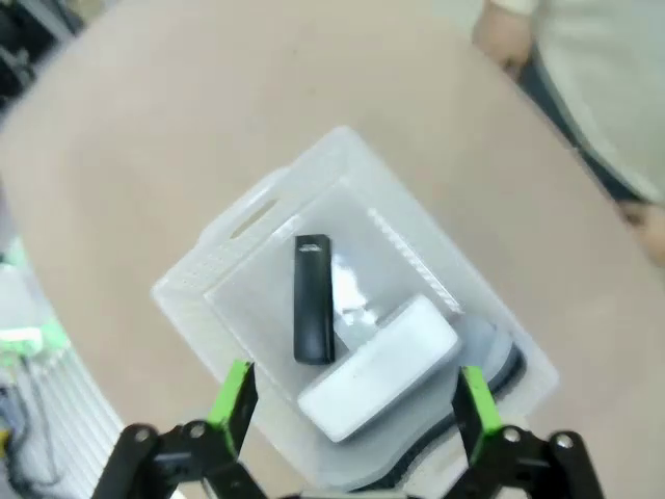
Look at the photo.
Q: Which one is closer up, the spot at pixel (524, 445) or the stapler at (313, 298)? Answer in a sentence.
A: Of the stapler at (313, 298) and the spot at pixel (524, 445), the one nearer the lens is the spot at pixel (524, 445).
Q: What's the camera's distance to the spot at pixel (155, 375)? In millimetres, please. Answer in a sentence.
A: The distance between the lens and the spot at pixel (155, 375) is 359 mm.
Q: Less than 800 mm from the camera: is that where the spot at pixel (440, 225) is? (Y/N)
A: Y
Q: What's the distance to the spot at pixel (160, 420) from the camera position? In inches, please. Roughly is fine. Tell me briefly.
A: The spot at pixel (160, 420) sits 14 in from the camera.
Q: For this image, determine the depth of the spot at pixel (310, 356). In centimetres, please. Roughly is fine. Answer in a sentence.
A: The spot at pixel (310, 356) has a depth from the camera of 31 cm.
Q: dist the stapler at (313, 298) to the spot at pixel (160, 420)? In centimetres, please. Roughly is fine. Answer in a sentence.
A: The estimated distance from the spot at pixel (160, 420) to the stapler at (313, 298) is 23 cm.
